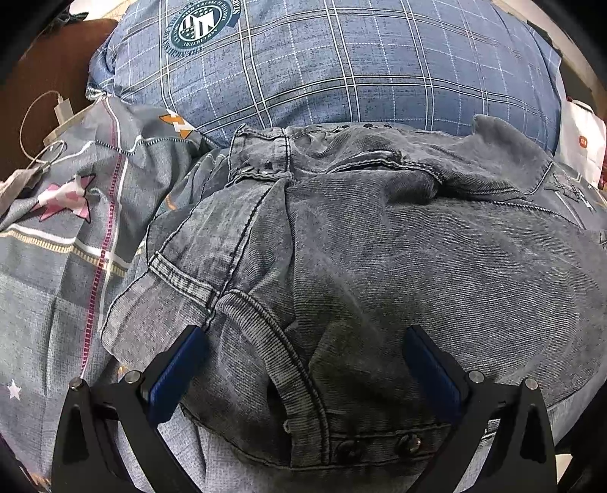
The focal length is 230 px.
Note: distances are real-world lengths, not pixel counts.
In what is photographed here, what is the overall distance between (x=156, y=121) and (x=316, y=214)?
0.332m

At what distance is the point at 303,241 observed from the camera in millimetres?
119

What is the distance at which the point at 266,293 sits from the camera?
0.101 m

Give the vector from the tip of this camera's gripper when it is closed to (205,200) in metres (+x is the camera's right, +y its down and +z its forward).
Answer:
(-0.072, -0.079, 0.027)

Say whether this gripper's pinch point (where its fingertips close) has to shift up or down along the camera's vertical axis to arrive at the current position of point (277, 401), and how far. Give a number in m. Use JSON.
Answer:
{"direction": "down", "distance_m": 0.026}

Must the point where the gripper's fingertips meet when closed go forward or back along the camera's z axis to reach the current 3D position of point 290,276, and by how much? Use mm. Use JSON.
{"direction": "back", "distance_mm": 25}

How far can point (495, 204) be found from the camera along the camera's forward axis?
15.3 cm

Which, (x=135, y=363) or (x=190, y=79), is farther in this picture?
(x=190, y=79)

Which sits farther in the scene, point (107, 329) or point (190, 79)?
point (190, 79)

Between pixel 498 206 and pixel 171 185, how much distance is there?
1.189 feet

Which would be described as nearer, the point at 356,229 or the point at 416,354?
the point at 416,354

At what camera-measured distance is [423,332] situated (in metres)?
0.091

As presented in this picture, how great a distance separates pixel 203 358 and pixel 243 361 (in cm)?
2.2

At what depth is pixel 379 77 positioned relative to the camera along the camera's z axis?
0.990ft

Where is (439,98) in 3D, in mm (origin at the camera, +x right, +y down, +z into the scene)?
(268, -317, 316)

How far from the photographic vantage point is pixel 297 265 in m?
0.108

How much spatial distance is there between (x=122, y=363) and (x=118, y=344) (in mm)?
13

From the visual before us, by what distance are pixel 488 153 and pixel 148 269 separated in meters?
0.438

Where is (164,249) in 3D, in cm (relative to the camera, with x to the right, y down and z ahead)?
(-8.6, -0.6, 12.7)

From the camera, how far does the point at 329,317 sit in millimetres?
97

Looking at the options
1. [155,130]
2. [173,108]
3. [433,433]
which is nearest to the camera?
[433,433]

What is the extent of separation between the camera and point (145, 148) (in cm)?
23.2

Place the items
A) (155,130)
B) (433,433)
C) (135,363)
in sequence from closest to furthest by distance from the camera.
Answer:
(433,433), (135,363), (155,130)

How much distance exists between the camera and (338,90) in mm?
320

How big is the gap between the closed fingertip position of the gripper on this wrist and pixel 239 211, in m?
0.074

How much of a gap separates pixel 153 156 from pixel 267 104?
0.680 feet

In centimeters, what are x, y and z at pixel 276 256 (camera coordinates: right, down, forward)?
(-1.3, -0.1, 11.2)
